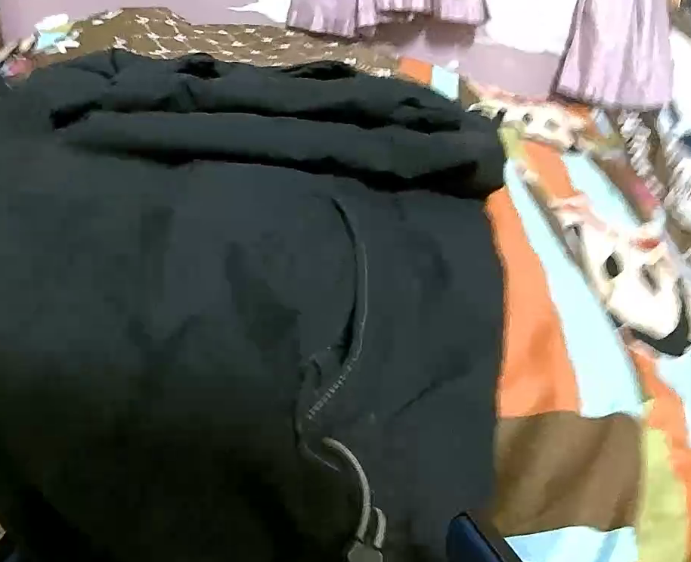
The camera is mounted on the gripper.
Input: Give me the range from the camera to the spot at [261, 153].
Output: roughly 30.3 centimeters
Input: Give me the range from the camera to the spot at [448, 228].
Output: roughly 30.2 centimeters
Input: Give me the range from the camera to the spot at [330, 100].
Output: roughly 36.0 centimeters
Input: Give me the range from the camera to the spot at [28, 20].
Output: roughly 109.1 centimeters
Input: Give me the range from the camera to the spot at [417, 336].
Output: roughly 21.7 centimeters
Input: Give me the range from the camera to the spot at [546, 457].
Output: roughly 20.6 centimeters
